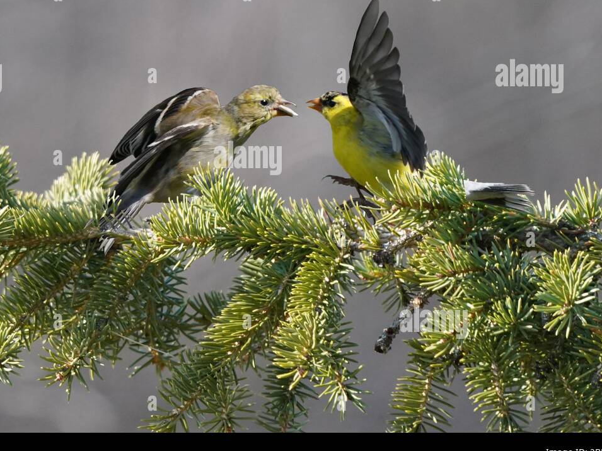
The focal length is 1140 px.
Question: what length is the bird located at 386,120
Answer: In the real world, the longest dimension of the bird located at 386,120 is about 112 mm.

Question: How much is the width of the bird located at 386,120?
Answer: To grasp the bird located at 386,120, the gripper must open about 55 mm.

